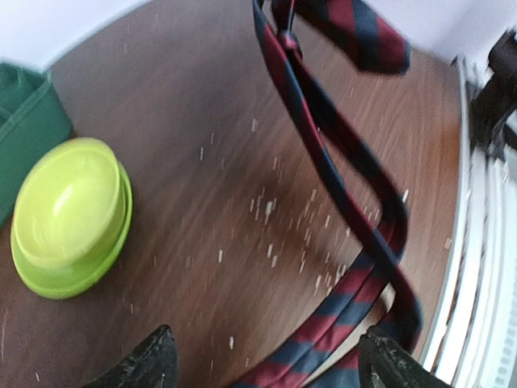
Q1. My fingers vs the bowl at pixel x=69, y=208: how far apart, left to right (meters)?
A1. left by 0.193 m

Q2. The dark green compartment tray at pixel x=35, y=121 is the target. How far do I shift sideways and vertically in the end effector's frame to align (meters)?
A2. left by 0.250 m, up by 0.078 m

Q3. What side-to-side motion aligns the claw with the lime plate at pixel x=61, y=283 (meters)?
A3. left by 0.181 m

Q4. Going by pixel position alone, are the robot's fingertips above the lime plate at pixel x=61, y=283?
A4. no

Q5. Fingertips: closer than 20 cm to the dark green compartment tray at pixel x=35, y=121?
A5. no

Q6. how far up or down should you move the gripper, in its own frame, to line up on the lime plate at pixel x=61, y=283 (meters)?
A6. down by 0.055 m

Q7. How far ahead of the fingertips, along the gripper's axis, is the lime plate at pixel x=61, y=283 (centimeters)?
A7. about 7.5 cm

